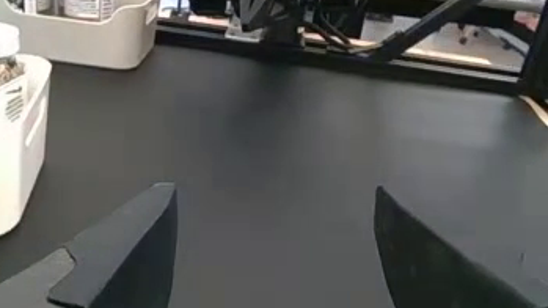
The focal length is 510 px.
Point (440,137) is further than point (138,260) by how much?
about 48.6 centimetres
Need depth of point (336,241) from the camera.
about 37.2 centimetres
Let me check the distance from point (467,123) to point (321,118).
about 17.9 centimetres
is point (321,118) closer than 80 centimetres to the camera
yes
